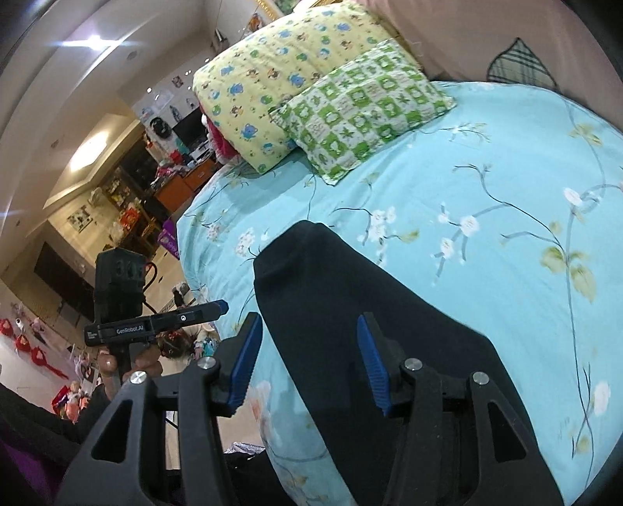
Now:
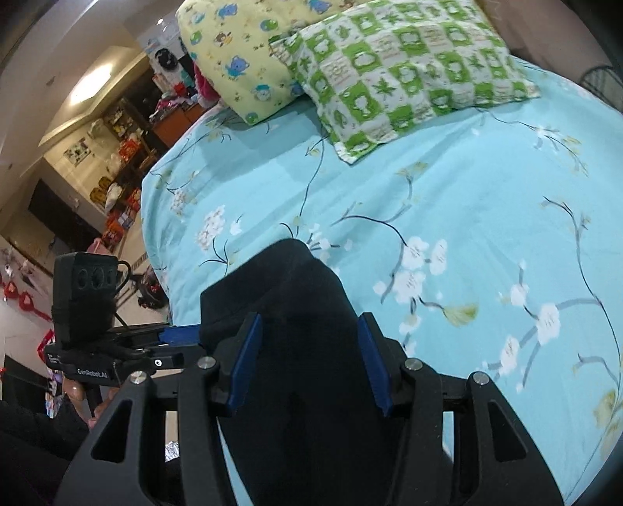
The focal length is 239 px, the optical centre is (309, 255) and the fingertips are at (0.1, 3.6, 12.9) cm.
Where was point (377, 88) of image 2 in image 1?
[342, 134]
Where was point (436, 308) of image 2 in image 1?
[394, 237]
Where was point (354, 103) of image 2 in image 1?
[330, 147]
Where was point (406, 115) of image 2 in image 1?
[364, 148]
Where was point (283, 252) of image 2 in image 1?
[303, 225]
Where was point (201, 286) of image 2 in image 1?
[243, 276]
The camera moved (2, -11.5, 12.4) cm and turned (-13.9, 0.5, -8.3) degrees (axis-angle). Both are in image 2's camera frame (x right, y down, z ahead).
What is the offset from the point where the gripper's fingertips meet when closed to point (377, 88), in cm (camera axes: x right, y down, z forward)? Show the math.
Same point in image 1: (342, 134)
Lens distortion: too large to triangulate
Estimated depth ≈ 22.6 cm
Right of the camera ≈ 8.1 cm
Down from the camera ≈ -20.1 cm
Offset = (right, down, depth) − fingertips = (8.1, -20.1, 22.6) − (0.1, 3.6, 12.9) = (8.0, -23.7, 9.7) cm
Is that point where the fingertips would close? no
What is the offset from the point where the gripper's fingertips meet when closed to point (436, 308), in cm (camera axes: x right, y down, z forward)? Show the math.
Same point in image 1: (394, 237)
Lens distortion: large, but it has little effect on this depth
Corrected for the turn = (394, 237) rotated by (13.9, -0.5, 8.3) degrees = (401, 190)
Parallax in y = 190 − 308 = -118 px
Pixels from centre = 190 − 255 = -65 px
Depth = (focal length × move down − pixels from centre × move ahead) / parallax = (239 × (-11.5) − (-65) × 12.4) / (-118) = (-2748.5 − (-806)) / (-118) = -1942.5 / (-118) = 16.5 cm
Right of the camera ≈ 10.0 cm
Down from the camera ≈ 4.1 cm
Offset = (right, down, depth) − fingertips = (10.0, 4.1, 16.5) − (0.1, 3.6, 12.9) = (9.9, 0.5, 3.6) cm
Is that point where the fingertips would close? no
